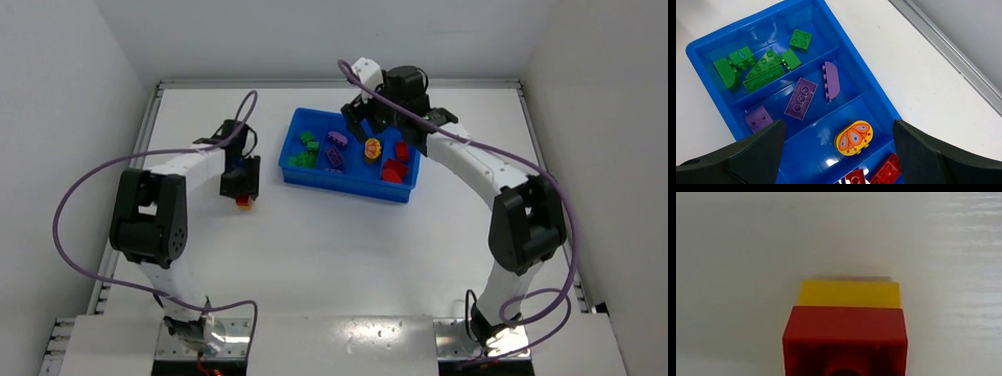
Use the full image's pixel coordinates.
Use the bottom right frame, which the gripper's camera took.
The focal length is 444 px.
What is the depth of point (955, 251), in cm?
14.3
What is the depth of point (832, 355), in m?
0.11
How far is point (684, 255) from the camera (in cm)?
14.2
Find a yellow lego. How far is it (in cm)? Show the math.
Location: (851, 291)
Edge pixels: (800, 292), (900, 292)
Apparent span = 900 - 800 = 100 px
Physical span: about 3.1 cm
Depth = focal length * physical span / apparent span = 444 * 3.1 / 100 = 13.8 cm
